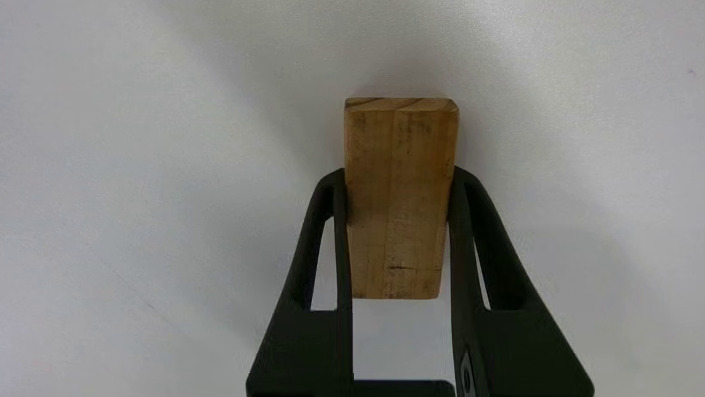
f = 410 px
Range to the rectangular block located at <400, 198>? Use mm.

134

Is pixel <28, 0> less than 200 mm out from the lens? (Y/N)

Y.

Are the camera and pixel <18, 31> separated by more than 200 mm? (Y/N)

N.

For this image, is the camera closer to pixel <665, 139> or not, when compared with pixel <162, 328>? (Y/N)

Y.

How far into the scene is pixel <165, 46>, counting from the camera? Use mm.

110

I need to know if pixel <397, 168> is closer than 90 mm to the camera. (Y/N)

N.

